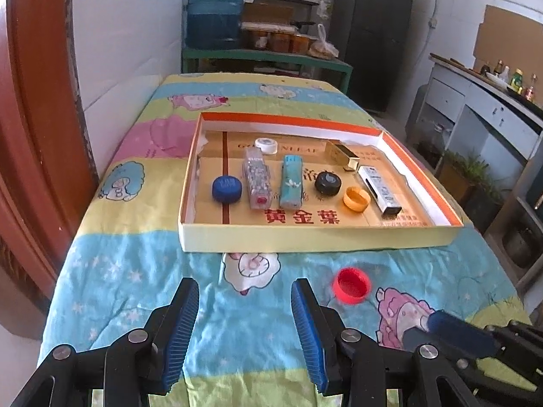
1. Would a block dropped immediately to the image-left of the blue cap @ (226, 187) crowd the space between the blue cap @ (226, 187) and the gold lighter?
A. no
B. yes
A
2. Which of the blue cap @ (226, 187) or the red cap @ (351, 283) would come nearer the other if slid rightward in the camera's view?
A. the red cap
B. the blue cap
B
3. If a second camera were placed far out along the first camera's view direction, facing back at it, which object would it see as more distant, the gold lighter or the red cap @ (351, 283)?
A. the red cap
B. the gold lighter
A
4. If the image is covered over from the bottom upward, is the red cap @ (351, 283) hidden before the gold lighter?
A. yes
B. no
A
